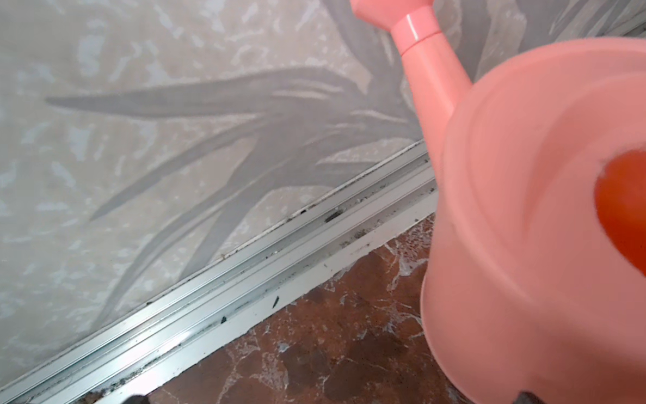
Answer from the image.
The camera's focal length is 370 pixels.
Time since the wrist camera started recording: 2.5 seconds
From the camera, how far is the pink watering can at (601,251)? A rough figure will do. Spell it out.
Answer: Eighty-one millimetres
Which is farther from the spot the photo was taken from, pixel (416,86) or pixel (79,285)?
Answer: Pixel (79,285)
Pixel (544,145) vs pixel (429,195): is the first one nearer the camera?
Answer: Yes
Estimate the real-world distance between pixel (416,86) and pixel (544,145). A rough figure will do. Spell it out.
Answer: Seventy-four millimetres
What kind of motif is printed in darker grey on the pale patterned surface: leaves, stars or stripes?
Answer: Leaves
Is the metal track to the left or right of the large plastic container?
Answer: Left
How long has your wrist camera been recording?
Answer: My wrist camera has been recording for 2.5 seconds.
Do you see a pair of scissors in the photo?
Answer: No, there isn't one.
